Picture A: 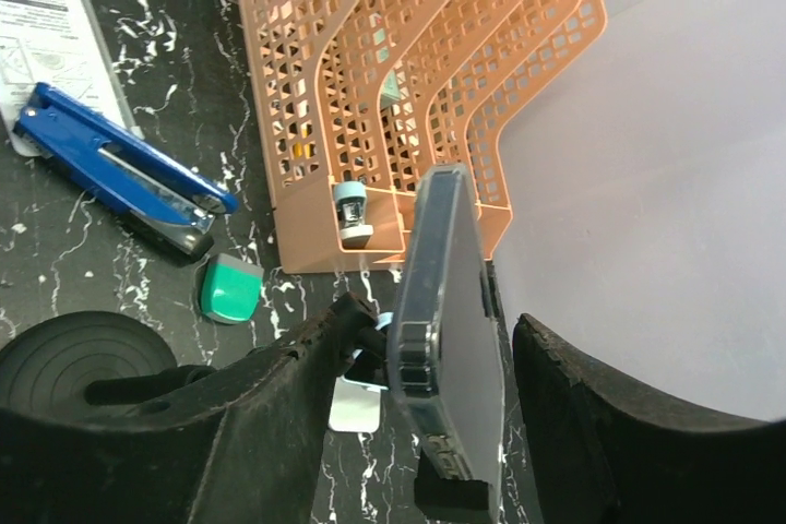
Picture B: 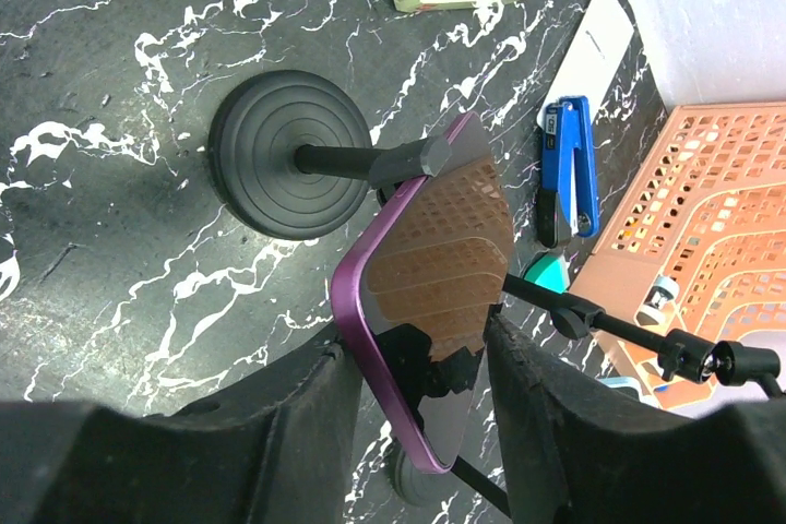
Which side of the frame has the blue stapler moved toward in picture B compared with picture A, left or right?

right

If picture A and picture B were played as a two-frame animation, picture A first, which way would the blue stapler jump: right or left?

right

